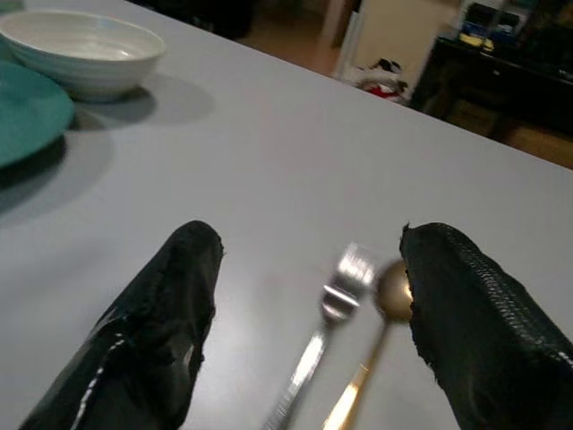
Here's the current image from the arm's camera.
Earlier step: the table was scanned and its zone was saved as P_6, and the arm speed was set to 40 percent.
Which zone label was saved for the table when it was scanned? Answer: The table's zone was saved as P_6.
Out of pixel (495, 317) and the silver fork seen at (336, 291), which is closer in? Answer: pixel (495, 317)
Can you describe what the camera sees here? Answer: Two black gripper fingers reach over a white table where a silver fork and a gold spoon lie next to each other. A white bowl and a teal dish are at the left edge. The background is blurry, with dark furniture and a brown floor.
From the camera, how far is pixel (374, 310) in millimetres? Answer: 233
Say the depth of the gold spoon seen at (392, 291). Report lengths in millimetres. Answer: 235
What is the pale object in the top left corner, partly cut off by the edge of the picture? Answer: A white bowl.
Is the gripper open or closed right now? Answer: The gripper is open, with a wide gap between its two black fingers.
